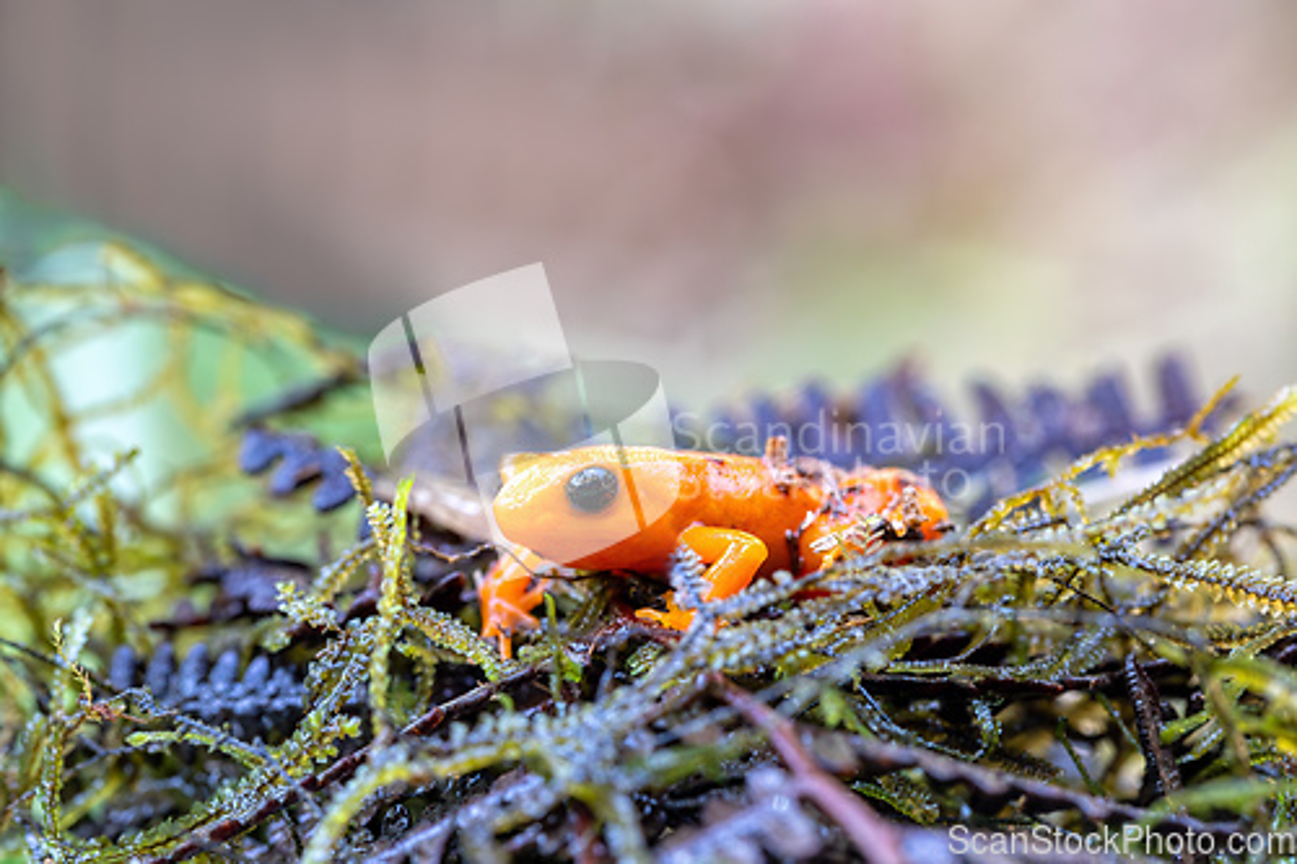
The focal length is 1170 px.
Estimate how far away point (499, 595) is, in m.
0.061
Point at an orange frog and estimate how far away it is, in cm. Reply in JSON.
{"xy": [696, 517], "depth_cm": 6.0}
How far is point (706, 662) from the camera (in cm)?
4.5
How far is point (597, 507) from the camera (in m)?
0.056
